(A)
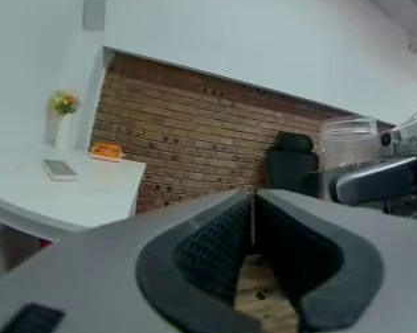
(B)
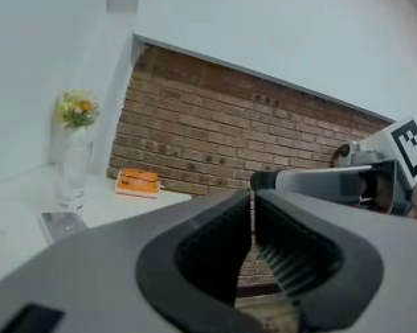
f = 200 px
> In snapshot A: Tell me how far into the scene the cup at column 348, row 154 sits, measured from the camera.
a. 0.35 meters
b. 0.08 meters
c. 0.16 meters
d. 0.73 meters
c.
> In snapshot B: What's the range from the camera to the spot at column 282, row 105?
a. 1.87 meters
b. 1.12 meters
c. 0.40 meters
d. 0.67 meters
b.
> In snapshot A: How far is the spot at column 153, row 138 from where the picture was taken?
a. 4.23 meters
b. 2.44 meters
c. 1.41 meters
c.
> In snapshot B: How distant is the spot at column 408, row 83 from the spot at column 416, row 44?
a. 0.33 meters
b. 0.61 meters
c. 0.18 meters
b.
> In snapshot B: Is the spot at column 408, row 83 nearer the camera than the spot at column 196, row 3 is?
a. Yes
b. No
b.
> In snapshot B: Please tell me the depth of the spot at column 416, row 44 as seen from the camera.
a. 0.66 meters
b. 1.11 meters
b.
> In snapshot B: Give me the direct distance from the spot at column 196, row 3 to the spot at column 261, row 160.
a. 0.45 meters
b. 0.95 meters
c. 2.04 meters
b.
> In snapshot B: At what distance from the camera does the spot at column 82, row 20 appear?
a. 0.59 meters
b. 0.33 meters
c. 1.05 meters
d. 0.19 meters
a.
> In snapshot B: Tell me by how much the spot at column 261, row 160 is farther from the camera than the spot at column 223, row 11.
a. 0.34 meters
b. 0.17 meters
a.
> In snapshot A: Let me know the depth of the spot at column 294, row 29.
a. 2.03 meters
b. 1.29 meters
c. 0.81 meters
b.
